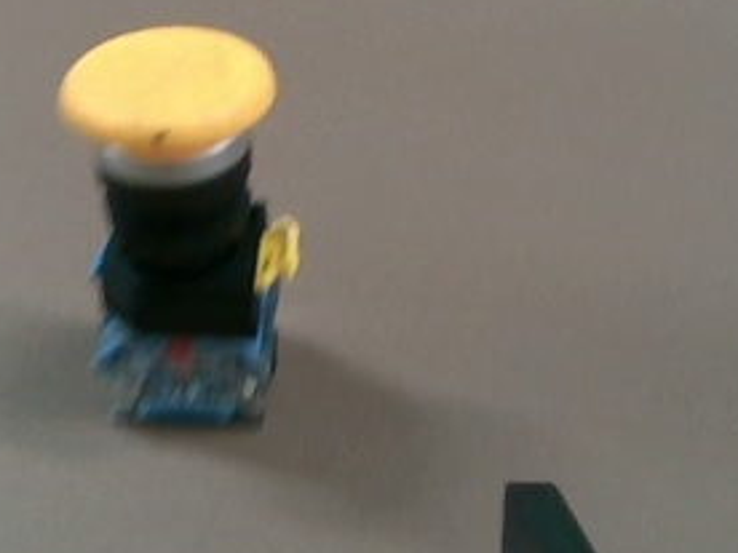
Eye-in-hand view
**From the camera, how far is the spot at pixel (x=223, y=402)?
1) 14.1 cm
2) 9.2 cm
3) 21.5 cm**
3)

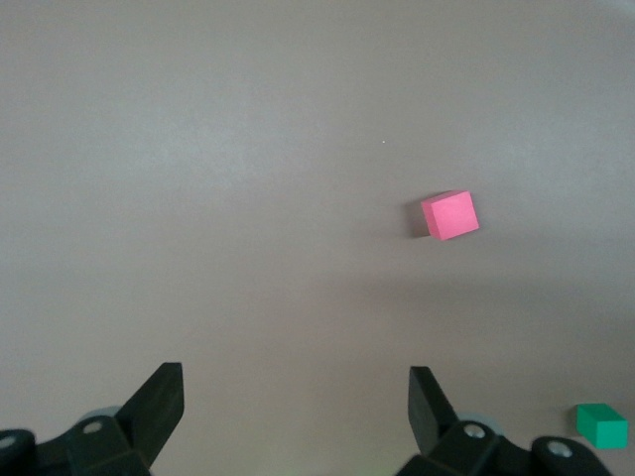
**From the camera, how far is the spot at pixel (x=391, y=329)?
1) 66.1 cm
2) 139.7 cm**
1)

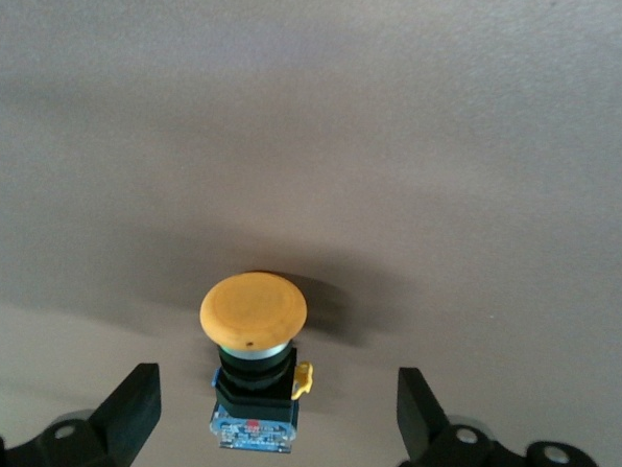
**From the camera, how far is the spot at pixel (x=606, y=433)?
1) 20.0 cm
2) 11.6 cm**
1)

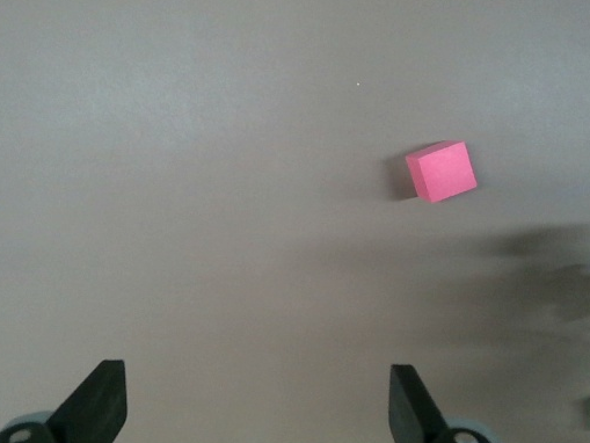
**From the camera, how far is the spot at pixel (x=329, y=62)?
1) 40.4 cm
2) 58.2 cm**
2)

